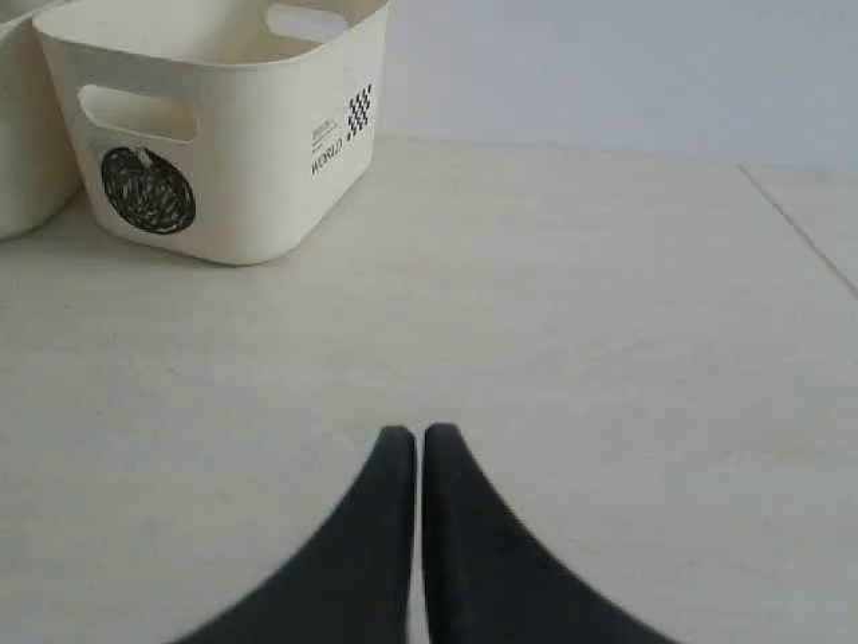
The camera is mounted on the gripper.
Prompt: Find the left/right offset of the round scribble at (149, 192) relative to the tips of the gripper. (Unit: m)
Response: left by 0.174 m

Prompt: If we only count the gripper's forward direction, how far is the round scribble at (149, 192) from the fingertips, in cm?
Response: 32.6 cm

